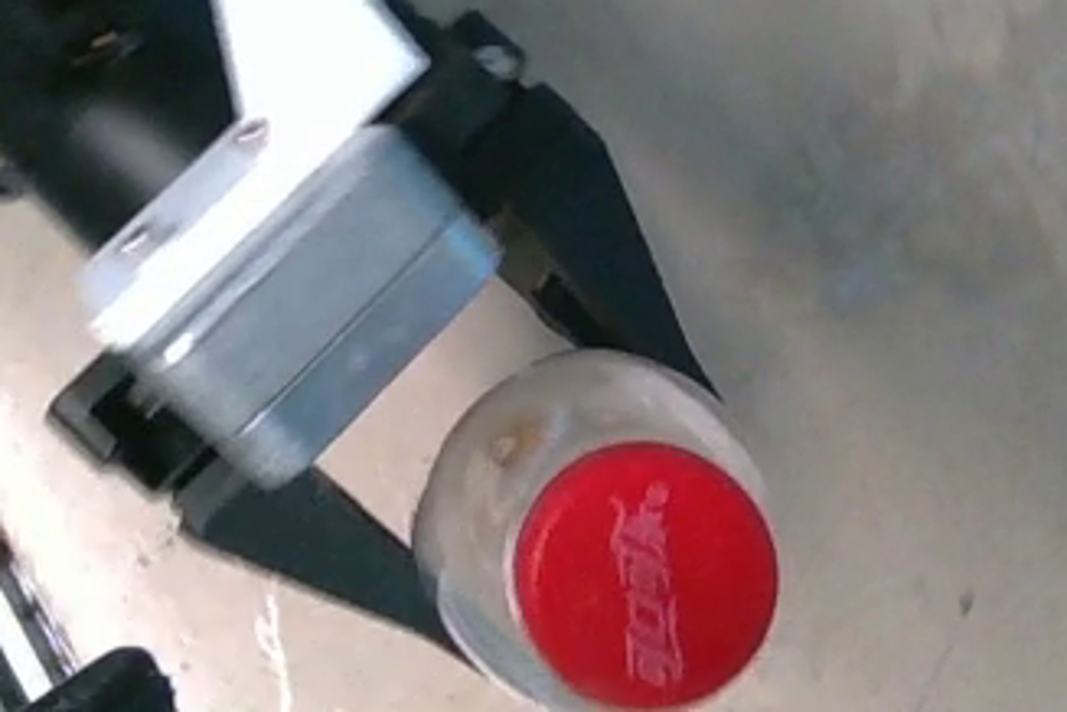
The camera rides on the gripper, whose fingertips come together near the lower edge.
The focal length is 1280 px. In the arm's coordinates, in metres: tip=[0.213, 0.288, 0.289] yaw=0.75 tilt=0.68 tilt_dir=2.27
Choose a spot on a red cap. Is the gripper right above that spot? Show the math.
Red cap: at (644, 579)
Going straight down, the gripper lands at: (627, 654)
Offset right in the picture ≈ 0.003 m
Offset up in the picture ≈ 0.009 m
Picture right, in the arm's axes = (cos(yaw), sin(yaw)) = (cos(0.75), sin(0.75)) = (0.732, 0.682)
Picture up, in the arm's axes = (-sin(yaw), cos(yaw)) = (-0.682, 0.732)
Move = offset right * picture right + offset up * picture up = 0.003 * (0.732, 0.682) + 0.009 * (-0.682, 0.732) = (-0.004, 0.009) m
New position = tip + move = (0.213, 0.288) + (-0.004, 0.009) = (0.209, 0.297) m
Distance to move = sqrt((-0.004)^2 + 0.009^2) = 0.010 m
Lined up (within 0.02 m)? 0.010 < 0.02, so yes
